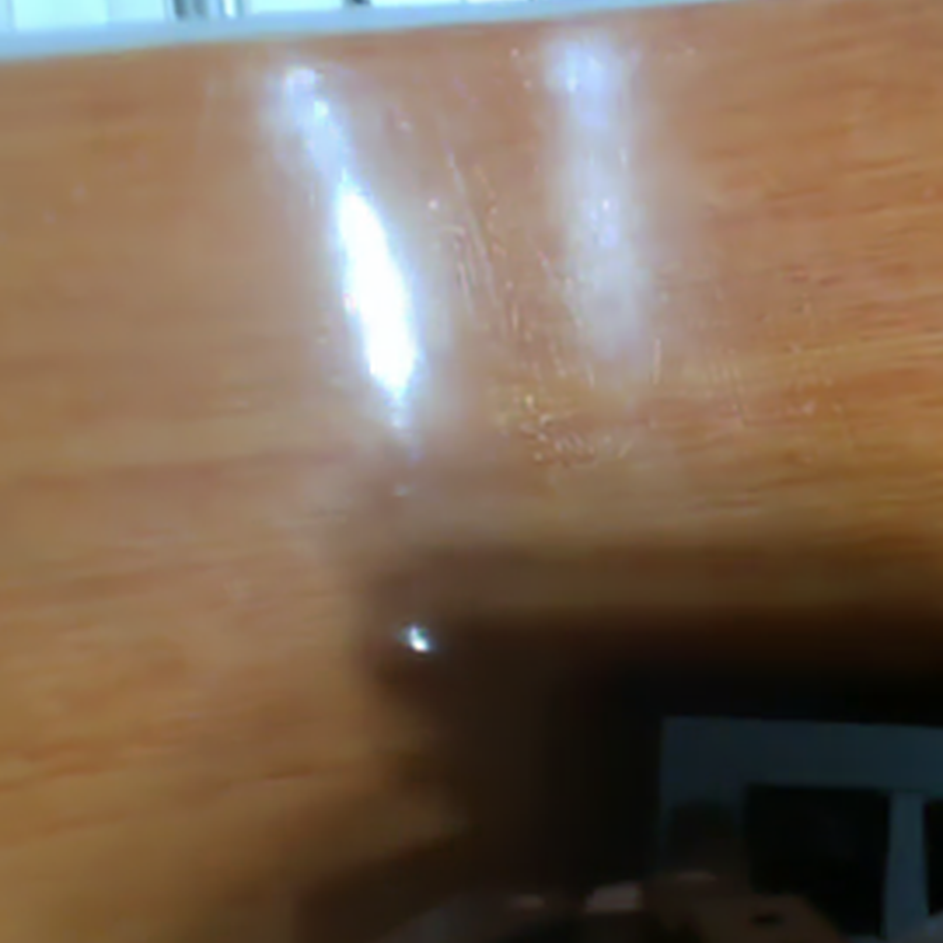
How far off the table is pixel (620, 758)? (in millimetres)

0

